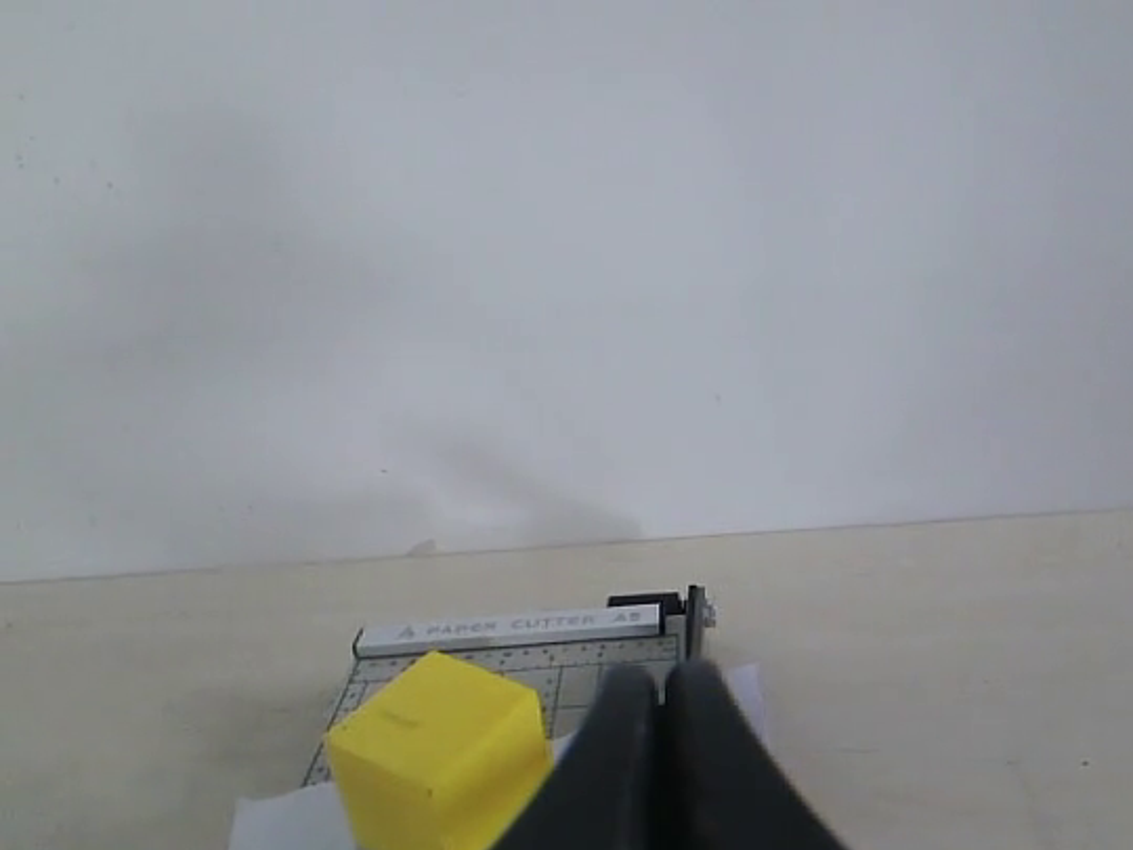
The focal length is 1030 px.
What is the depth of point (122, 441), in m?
0.69
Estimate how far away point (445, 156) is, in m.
0.59
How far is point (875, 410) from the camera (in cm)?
64.5
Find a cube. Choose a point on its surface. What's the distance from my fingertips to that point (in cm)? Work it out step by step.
Where the fingertips would meet: at (661, 741), depth ~ 12.1 cm
Cube: at (441, 760), depth ~ 39.5 cm
Ahead = object depth - fingertip depth = 39.5 - 12.1 = 27.4 cm
Right of the fingertips ~ -8.3 cm
Down from the fingertips ~ 8.5 cm
Straight-line distance = sqrt(ahead**2 + right**2 + down**2) = sqrt(27.4**2 + (-8.3)**2 + 8.5**2) = 29.9 cm
